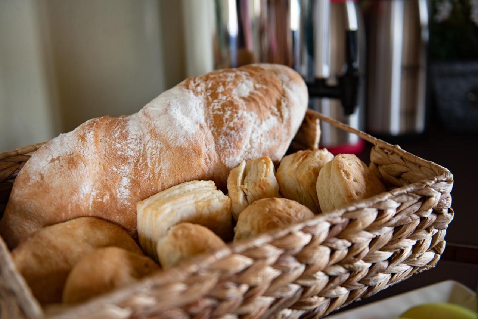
Please report the distance between the lens and the bread roll @ (64, 252). Measure in inches. Format: JSON
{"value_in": 18.8}
The black spigot handle @ (343, 79) — depth? Measure in inches. Format: JSON
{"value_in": 30.3}
Need depth of the point at (297, 86) from the camera. Measure in inches. Format: JSON
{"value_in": 26.0}
Say which is more distant from the camera: the point at (27, 19) or the point at (250, 99). Format: JSON
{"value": "point at (27, 19)"}
Estimate how far the bread roll @ (64, 252) lies from the point at (250, 99) in the physical scene. Measure in inches. Format: JSON
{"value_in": 10.0}
Could you tell me how far apart the black spigot handle @ (343, 79) and the point at (100, 0) really are? Measure in inches. Format: JSON
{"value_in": 15.3}
What's the z-distance of the point at (100, 0) from the camera? Measure in inches. Format: JSON
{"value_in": 34.8}
